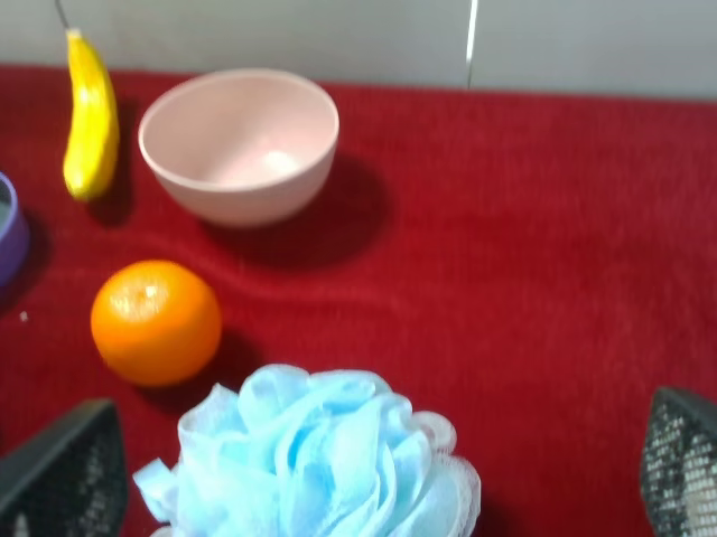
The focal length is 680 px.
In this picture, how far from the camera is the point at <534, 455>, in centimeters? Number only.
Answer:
40.4
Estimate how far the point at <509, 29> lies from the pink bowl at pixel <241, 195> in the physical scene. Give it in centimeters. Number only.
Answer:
34.4
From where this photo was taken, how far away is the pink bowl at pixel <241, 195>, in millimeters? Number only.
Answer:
471
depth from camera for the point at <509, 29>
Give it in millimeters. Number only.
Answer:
661
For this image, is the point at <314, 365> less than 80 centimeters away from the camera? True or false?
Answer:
true
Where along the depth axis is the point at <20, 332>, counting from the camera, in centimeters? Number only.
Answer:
47.5
